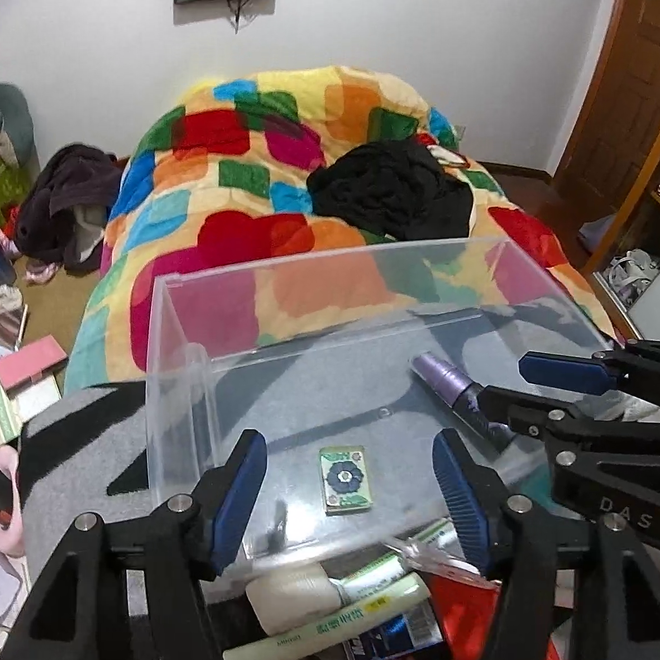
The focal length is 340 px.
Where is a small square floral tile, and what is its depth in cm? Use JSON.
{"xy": [344, 481], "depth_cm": 17.3}
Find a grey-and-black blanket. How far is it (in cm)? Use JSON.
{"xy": [71, 452], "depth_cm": 17.2}
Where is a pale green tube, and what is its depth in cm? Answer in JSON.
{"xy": [328, 630], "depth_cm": 11.7}
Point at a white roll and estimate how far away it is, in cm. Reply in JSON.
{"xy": [294, 591], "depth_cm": 11.6}
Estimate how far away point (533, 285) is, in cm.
22.9
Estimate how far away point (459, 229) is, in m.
0.57
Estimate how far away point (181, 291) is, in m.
0.18
